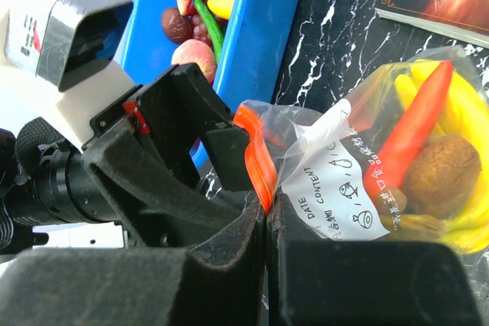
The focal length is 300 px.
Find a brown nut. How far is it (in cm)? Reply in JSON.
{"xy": [441, 175], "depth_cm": 22.7}
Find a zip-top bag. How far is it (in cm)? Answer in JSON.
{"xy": [338, 182], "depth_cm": 16.5}
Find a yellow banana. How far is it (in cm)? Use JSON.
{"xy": [488, 169], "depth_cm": 23.2}
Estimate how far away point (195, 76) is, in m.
0.194
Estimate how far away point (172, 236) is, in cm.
16.2
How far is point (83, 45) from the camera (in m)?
0.129
